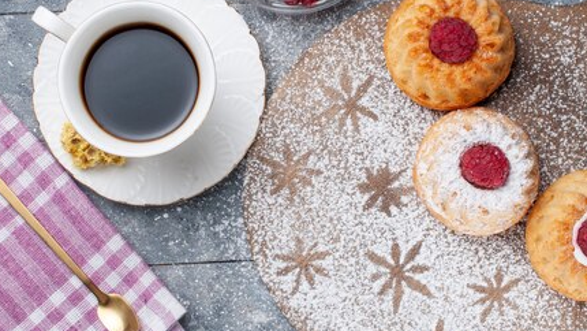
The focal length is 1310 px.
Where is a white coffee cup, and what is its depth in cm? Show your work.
Position in the image: (88, 43)
Opposite edges: (32, 19), (208, 112)
Apparent size = sqrt((208 - 32)^2 + (112 - 19)^2) = 199 px
Actual size ≈ 11.4 cm
Depth = focal length * actual size / apparent size = 1310 * 11.4 / 199 = 75.0 cm
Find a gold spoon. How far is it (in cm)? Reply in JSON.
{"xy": [108, 302], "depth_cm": 81.7}
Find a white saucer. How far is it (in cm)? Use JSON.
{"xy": [220, 121], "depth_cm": 81.2}
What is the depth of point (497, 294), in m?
0.83
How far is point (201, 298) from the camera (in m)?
0.84
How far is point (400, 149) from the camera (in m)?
0.83
